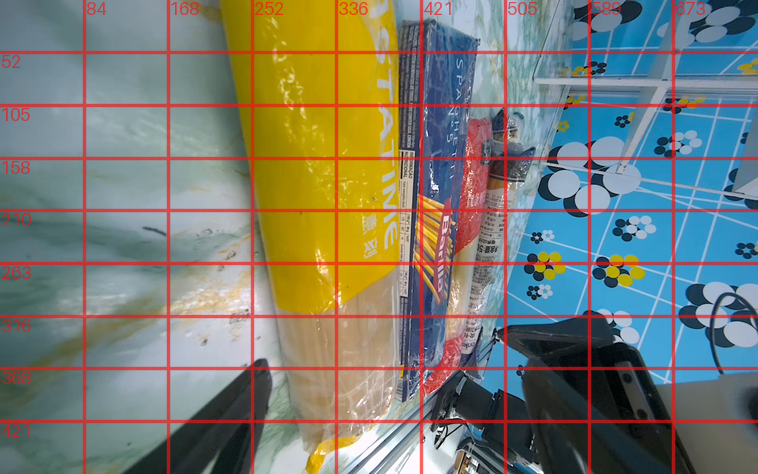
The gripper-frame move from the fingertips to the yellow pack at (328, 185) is 26 mm left, 51 mm up and 42 mm forward.
